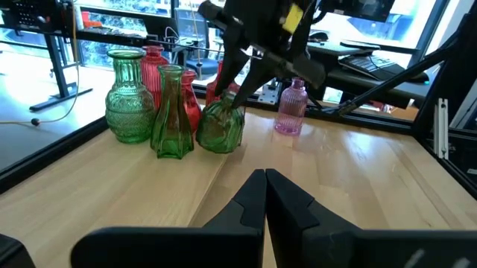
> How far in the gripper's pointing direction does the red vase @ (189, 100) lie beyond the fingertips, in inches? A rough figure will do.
Still 12 inches.
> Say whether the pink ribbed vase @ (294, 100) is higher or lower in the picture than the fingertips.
In the picture, the pink ribbed vase @ (294, 100) appears higher than the fingertips.
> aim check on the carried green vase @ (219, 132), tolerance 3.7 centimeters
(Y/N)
N
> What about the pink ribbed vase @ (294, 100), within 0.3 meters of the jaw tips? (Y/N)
N
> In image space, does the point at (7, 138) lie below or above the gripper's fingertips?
The point at (7, 138) appears above the gripper's fingertips in the image.
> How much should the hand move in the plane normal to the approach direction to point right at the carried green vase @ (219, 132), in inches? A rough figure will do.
It's 2 inches to the left and 2 inches down.
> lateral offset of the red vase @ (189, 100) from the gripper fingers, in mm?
It's 97 millimeters to the left.
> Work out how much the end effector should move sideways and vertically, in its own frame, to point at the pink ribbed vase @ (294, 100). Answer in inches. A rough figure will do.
In gripper coordinates, pointing the fingers straight at the pink ribbed vase @ (294, 100) calls for a shift of 4 inches to the right and 2 inches down.
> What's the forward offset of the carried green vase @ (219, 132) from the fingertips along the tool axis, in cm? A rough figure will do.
Something like 23 centimeters.
